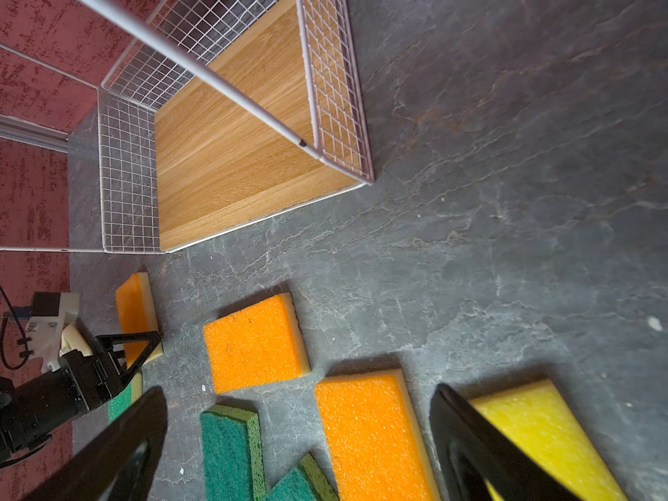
> Should the gripper move down or up in the image to line up with the rectangular yellow foam sponge near <529, 413>?
Down.
> Pick the rectangular yellow foam sponge near <529, 413> as your reference: is the rectangular orange foam sponge near <256, 347> to the left or to the right in the frame?
Left.
> With respect to the camera, is the rectangular yellow foam sponge near <529, 413> moved farther or closer when it's brought to the rectangular orange foam sponge near <256, 347>?
Farther.
